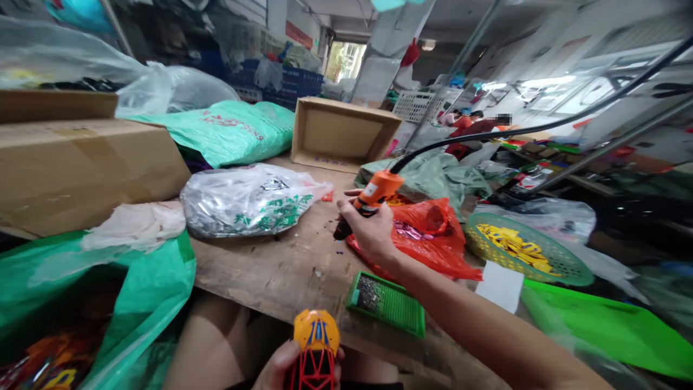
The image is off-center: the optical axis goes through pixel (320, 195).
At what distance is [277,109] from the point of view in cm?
100.3

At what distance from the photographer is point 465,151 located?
113.24 inches

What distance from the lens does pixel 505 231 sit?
588mm

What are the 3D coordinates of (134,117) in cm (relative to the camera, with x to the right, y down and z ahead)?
(-61.9, -34.7, 57.2)

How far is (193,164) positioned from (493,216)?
1042mm

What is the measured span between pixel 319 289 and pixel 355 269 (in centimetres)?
10.3

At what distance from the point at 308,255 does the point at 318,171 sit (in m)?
0.502

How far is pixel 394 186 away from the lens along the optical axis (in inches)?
8.37

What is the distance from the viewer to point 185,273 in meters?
0.325

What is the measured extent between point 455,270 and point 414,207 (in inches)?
7.62

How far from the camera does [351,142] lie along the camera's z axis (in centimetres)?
101.3

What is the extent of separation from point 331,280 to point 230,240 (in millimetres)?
267

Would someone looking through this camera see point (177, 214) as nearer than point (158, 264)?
No

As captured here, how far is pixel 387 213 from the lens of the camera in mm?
262

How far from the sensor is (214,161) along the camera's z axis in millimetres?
507

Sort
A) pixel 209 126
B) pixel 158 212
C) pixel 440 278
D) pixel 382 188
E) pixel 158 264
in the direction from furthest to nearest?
pixel 209 126 → pixel 158 212 → pixel 158 264 → pixel 440 278 → pixel 382 188

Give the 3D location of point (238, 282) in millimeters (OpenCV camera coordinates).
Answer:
(-160, 227, 338)

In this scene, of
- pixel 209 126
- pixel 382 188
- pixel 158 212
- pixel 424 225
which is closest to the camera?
pixel 382 188

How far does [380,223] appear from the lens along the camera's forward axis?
0.830ft

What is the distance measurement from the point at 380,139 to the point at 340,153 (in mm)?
290

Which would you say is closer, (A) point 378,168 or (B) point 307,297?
(B) point 307,297

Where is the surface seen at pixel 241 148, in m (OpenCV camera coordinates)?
(-0.267, -0.215, 0.584)
